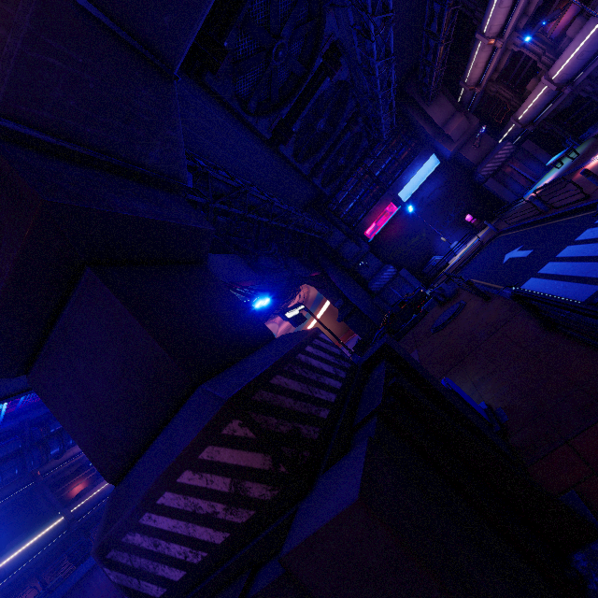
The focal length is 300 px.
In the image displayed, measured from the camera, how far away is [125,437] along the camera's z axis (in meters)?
3.47

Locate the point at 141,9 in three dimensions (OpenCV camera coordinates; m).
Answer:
(-1.76, -3.24, 3.35)

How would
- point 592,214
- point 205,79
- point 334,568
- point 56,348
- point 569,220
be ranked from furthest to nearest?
point 569,220 → point 592,214 → point 205,79 → point 56,348 → point 334,568

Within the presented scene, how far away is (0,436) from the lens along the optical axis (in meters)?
15.8

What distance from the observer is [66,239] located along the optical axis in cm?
314

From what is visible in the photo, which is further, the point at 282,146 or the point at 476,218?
the point at 476,218

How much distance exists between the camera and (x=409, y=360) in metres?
4.95

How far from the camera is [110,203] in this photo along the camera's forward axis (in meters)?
3.72

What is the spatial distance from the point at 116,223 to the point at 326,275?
2827 centimetres

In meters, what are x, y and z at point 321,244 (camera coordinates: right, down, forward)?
(2.16, -5.16, 28.20)

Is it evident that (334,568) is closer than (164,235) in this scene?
Yes

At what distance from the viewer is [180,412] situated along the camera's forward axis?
3.04m

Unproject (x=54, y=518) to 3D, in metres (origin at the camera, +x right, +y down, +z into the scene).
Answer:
(-18.83, 16.89, 23.05)

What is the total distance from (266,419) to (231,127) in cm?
1382

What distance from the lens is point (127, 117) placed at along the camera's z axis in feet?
13.4

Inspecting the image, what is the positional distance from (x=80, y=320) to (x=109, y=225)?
3.80 feet

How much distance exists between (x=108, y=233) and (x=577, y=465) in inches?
258

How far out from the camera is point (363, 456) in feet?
6.60

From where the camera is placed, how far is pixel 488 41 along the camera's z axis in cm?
1745

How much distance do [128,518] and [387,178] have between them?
3069 centimetres

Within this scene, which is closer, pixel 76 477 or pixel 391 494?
pixel 391 494

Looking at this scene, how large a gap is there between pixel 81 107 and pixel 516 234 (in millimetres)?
19643

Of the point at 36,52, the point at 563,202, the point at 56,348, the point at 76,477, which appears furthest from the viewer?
the point at 76,477
